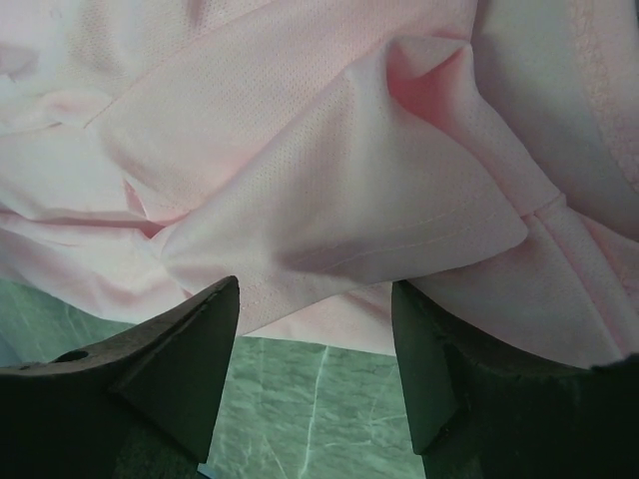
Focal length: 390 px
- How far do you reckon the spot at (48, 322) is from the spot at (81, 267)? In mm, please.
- roughly 208 mm
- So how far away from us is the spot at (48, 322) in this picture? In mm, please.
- roughly 450 mm
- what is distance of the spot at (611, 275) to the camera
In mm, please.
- roughly 112 mm
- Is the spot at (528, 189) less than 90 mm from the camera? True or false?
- false
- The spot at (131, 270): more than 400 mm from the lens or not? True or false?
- false
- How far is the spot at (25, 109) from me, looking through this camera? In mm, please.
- roughly 234 mm
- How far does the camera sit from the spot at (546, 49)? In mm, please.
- roughly 97 mm
